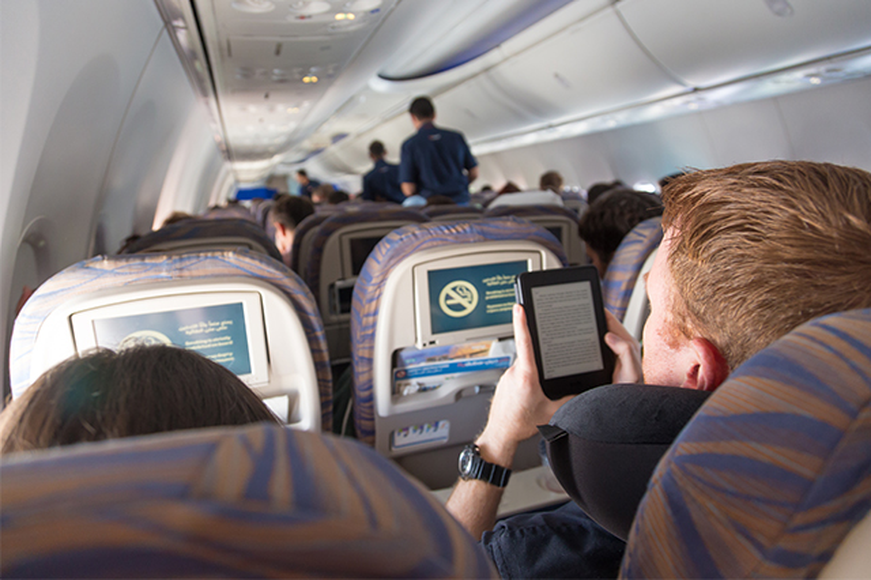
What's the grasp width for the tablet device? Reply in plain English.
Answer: Close to 0.100 m.
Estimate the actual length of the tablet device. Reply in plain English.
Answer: 0.169 m.
